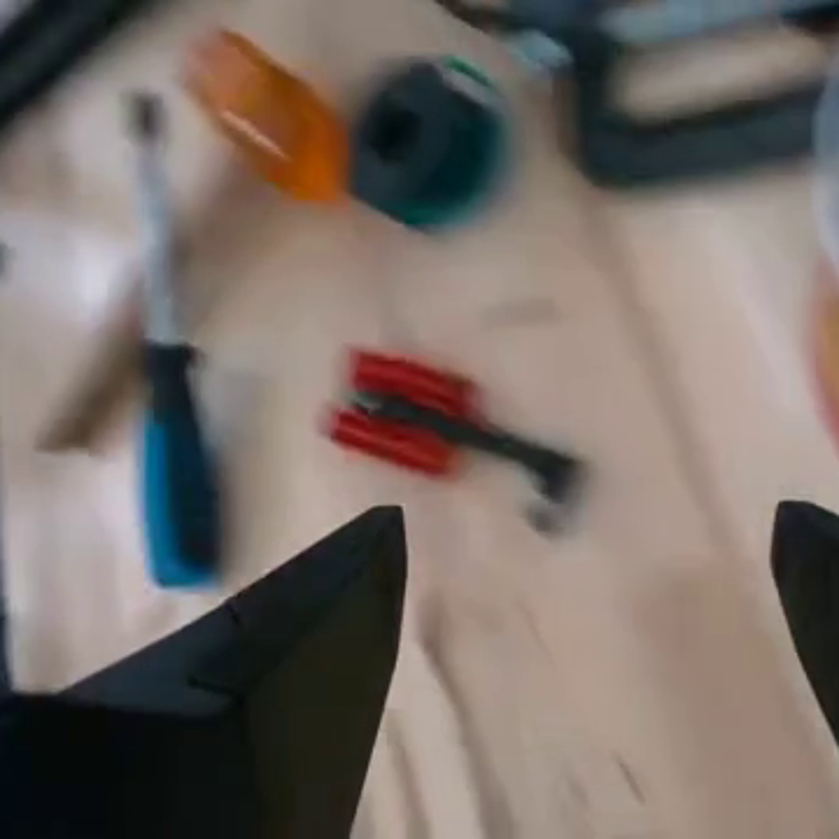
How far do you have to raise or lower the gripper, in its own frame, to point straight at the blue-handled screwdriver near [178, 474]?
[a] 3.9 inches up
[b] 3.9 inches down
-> b
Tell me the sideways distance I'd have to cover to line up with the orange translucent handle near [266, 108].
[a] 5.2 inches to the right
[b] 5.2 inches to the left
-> b
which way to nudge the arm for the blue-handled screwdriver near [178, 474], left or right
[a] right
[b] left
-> b
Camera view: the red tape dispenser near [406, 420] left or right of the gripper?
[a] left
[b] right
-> a
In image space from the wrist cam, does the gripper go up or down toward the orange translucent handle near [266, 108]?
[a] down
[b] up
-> b
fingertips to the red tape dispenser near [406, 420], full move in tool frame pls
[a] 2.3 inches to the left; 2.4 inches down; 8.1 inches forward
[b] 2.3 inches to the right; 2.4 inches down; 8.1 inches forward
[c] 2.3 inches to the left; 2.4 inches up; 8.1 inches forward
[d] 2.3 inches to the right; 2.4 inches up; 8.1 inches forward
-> a
